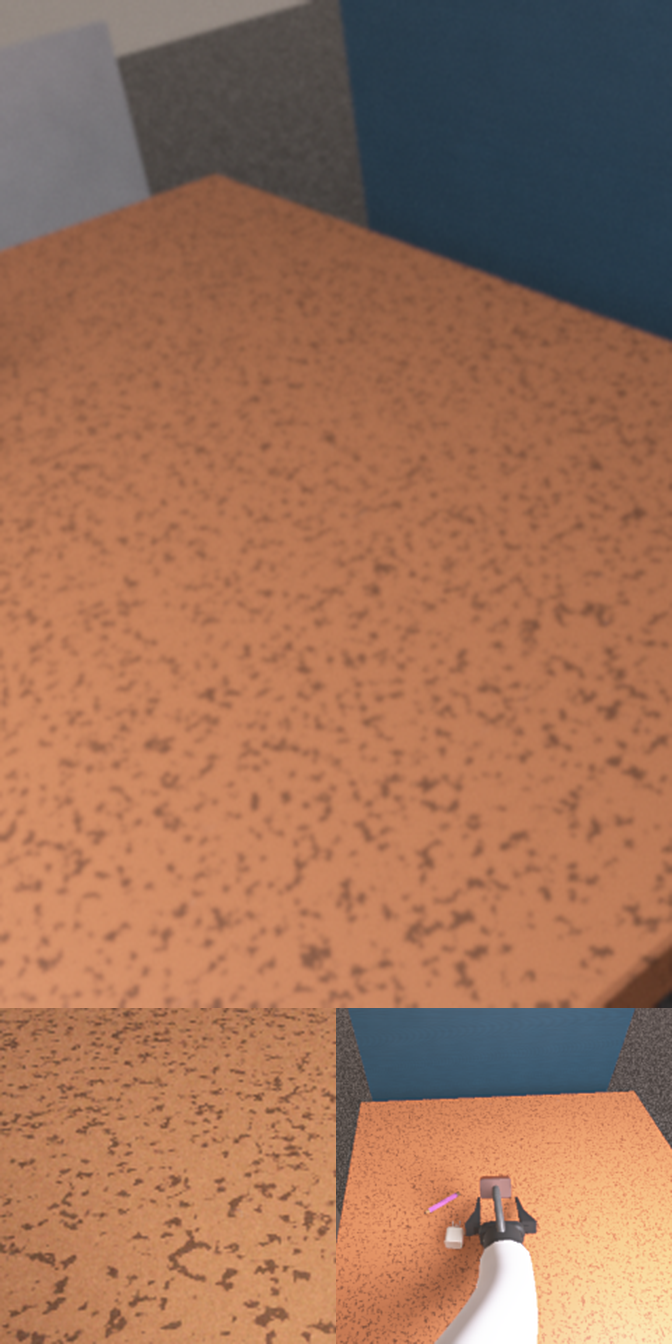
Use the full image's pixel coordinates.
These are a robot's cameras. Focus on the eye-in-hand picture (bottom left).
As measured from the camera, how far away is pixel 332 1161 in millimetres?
187

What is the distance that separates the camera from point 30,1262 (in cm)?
16.6

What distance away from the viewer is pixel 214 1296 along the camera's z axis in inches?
5.77

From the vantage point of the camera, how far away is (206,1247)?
0.530 ft
